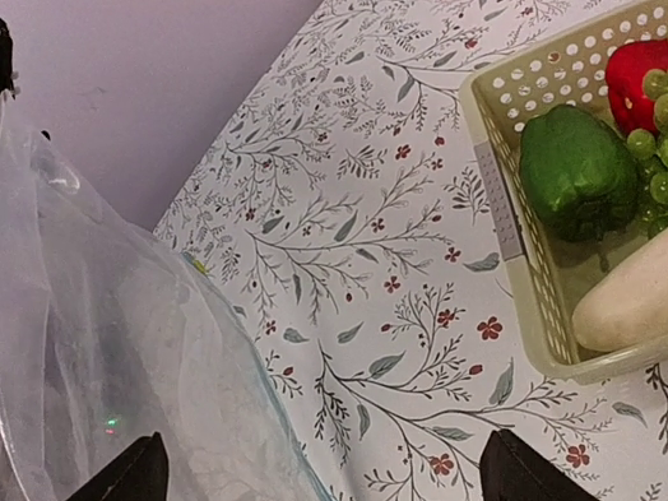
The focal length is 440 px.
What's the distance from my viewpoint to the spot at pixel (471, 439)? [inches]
9.9 inches
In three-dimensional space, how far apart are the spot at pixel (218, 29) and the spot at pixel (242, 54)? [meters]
0.065 meters
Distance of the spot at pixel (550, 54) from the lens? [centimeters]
25.0 centimeters
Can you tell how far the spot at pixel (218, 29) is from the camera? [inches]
26.5 inches
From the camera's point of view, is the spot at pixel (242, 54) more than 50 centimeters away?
yep
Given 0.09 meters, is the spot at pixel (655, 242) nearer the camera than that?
nope
